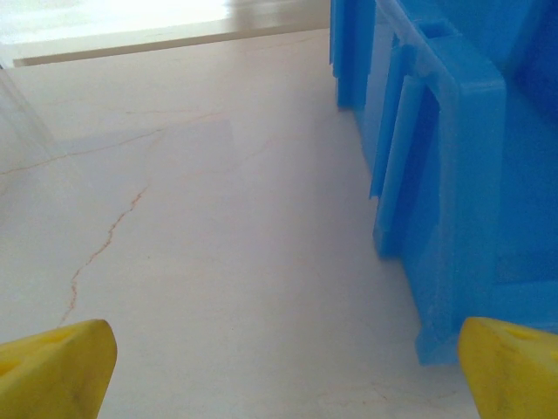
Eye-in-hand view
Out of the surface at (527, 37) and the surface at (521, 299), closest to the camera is the surface at (521, 299).
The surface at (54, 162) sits 26.0 cm from the camera.
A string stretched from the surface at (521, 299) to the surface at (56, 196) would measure 26.5 cm.
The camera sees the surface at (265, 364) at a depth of 14.9 cm.
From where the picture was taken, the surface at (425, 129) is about 11.0 cm away.
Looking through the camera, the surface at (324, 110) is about 27.2 cm away.
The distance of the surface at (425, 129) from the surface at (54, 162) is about 26.6 cm.
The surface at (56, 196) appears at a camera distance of 23.4 cm.
